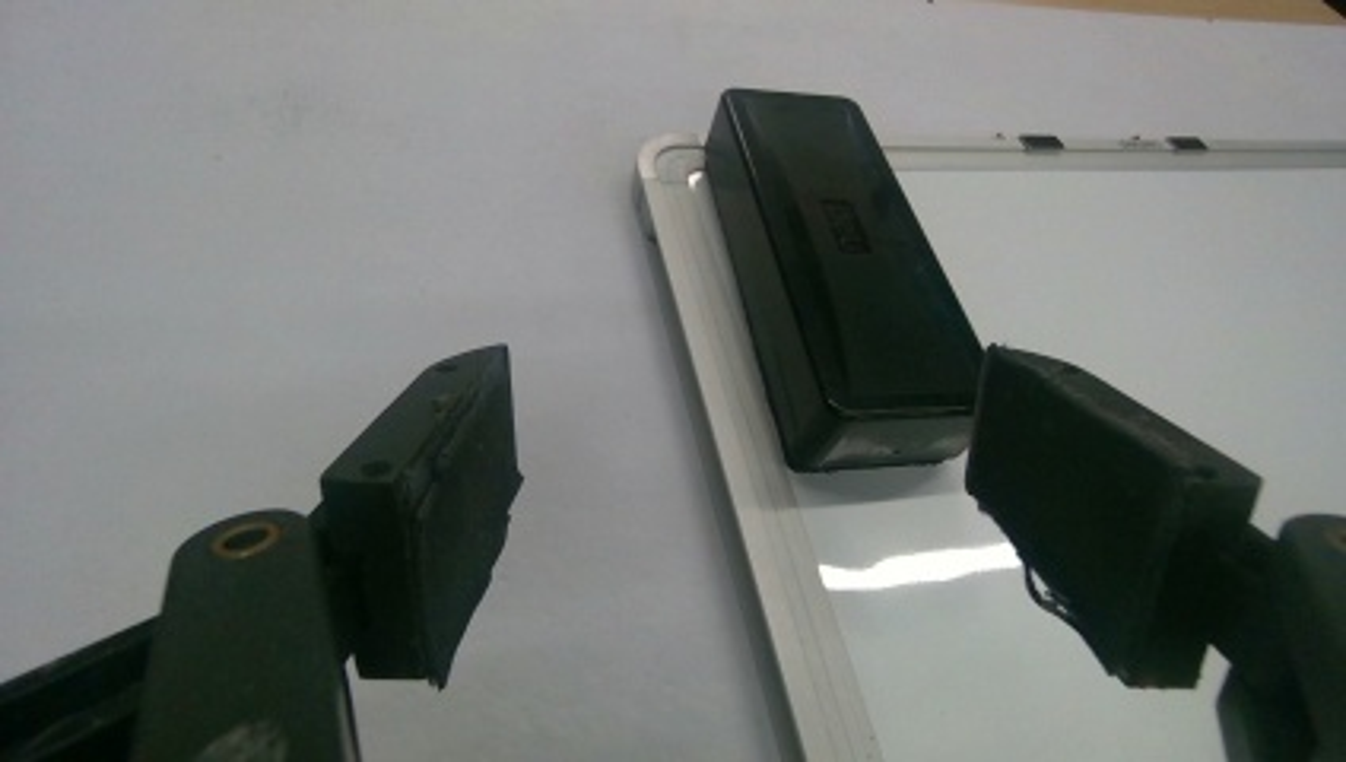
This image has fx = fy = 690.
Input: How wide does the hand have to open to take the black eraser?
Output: about 5.3 centimeters
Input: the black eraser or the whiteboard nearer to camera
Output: the black eraser
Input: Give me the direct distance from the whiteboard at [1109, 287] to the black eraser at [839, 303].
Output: about 14.1 centimeters
